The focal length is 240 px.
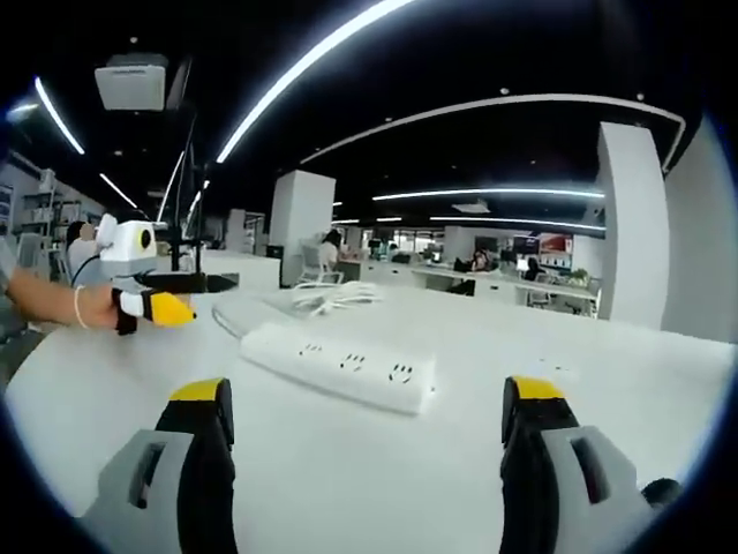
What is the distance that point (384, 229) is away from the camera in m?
5.204

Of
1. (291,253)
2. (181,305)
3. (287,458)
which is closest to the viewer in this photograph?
(287,458)

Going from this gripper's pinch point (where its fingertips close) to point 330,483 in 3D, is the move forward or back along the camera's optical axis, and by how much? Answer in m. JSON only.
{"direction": "back", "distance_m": 0.023}

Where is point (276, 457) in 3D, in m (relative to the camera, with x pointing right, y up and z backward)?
(-0.059, -0.118, -0.119)

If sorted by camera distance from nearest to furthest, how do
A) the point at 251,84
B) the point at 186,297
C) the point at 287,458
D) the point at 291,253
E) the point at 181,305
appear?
the point at 287,458, the point at 181,305, the point at 186,297, the point at 251,84, the point at 291,253

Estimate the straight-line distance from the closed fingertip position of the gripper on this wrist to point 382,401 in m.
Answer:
0.074

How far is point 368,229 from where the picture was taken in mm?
5267

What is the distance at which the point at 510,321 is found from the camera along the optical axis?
518 millimetres

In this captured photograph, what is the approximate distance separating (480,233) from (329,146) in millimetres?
3561

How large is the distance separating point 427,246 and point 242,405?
496.6 cm

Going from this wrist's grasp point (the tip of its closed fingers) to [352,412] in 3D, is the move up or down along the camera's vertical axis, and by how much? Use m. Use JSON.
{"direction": "down", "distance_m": 0.054}

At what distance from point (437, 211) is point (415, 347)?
197.68 inches

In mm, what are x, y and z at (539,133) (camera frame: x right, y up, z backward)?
(2245, 1863, -2156)

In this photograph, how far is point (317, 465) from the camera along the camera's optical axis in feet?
0.391

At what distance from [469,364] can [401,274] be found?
101.59 inches

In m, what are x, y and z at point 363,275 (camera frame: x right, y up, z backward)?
(-0.033, 0.018, -3.203)

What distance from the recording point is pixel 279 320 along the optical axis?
1.334 ft

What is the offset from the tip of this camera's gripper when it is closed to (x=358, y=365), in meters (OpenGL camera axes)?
(-0.019, -0.024, -0.082)

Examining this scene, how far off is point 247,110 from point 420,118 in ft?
7.808

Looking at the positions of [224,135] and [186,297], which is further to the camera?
[224,135]

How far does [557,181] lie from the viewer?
9.942 ft

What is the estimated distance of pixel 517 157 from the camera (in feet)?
9.540

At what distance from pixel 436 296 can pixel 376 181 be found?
4646 millimetres

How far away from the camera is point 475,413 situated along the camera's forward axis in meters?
0.172

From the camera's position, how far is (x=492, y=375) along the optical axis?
0.790 ft

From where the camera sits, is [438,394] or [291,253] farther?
[291,253]

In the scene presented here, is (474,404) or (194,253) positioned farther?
(194,253)
